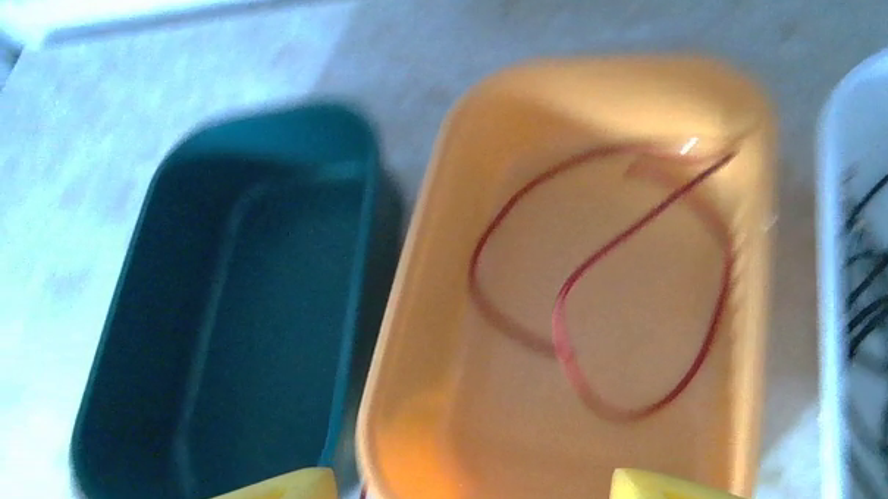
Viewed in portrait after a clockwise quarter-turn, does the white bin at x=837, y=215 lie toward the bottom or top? bottom
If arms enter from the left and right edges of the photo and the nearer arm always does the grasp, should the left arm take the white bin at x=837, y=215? no
